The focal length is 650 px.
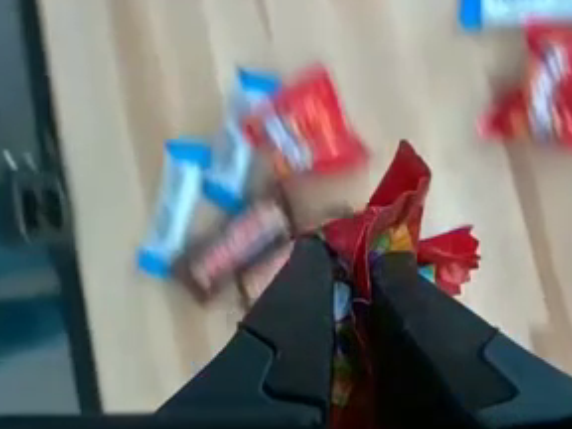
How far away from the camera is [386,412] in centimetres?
9.0

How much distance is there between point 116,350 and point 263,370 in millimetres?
444

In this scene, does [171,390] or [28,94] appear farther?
[28,94]

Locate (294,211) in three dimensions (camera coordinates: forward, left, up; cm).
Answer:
(43.4, -0.6, 0.3)

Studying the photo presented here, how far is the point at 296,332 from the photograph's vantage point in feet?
0.247

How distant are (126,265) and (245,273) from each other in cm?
10.4

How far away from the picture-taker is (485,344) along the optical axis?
7.3cm

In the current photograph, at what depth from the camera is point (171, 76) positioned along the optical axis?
47.1cm

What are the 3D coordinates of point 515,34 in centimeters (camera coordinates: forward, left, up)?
(38.6, -14.1, 11.0)

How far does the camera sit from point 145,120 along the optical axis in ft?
1.572

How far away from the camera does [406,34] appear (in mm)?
410

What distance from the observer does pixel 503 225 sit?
388mm

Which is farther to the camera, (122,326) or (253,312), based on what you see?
(122,326)

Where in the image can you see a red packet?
(390,227)

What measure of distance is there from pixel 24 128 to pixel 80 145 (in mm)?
58

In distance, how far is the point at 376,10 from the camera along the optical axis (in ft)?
1.370

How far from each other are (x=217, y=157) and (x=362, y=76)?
4.48 inches

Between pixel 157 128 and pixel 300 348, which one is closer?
pixel 300 348
